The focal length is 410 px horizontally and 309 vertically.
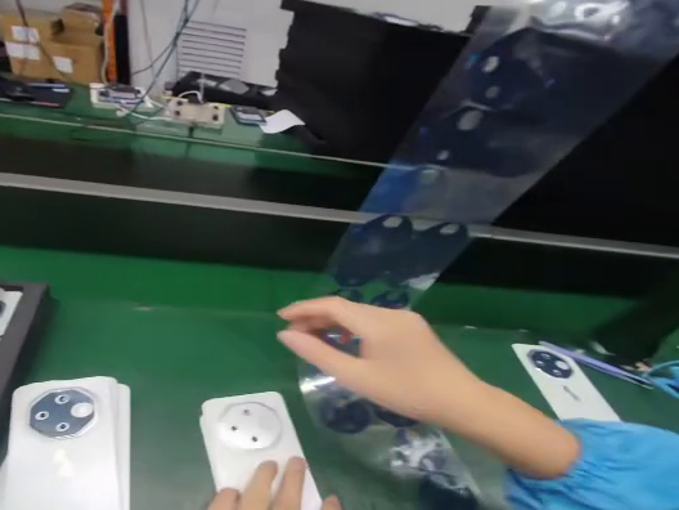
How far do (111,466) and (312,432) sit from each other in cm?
17.3

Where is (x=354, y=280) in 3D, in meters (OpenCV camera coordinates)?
(0.010, 0.034, 0.394)

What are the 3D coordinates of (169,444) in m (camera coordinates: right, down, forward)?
(-0.137, 0.204, 0.288)

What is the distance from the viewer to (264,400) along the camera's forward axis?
0.351 metres

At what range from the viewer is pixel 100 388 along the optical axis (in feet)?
0.982

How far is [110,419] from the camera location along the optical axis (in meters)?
0.280

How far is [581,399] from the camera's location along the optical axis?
50.5 centimetres

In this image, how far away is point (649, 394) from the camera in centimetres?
58.4

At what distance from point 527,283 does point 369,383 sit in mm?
519

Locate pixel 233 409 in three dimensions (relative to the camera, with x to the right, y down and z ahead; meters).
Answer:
(-0.093, 0.182, 0.333)

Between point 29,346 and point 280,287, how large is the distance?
302 mm

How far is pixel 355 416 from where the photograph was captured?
0.375m

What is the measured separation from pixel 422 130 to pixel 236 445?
34.0 cm

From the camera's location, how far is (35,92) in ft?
2.827

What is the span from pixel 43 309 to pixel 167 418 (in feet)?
0.620

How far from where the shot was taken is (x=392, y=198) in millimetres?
343

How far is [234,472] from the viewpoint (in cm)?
28.7
